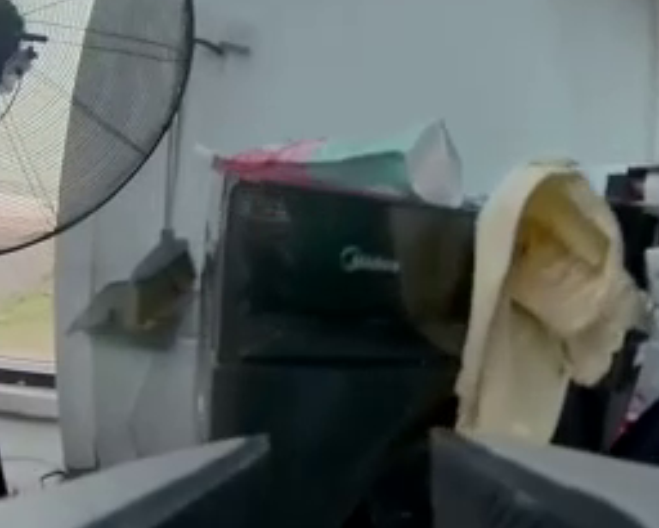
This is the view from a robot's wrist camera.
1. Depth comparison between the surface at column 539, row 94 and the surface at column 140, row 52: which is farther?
Of the pair the surface at column 539, row 94 and the surface at column 140, row 52, the one farther out is the surface at column 539, row 94.
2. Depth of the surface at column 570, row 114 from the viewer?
The estimated depth of the surface at column 570, row 114 from the camera is 51.6 inches.
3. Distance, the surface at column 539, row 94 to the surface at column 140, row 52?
The distance of the surface at column 539, row 94 from the surface at column 140, row 52 is about 51.4 inches.
